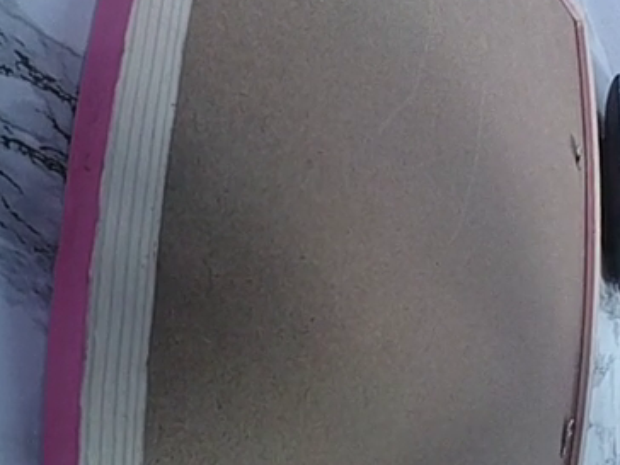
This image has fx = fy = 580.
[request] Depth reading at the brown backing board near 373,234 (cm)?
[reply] 17.4
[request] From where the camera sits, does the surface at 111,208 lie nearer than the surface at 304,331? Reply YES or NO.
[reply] YES
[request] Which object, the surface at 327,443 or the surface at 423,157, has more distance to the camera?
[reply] surface at 423,157
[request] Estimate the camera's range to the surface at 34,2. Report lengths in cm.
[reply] 11.1
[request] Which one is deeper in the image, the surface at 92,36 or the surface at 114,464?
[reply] surface at 92,36
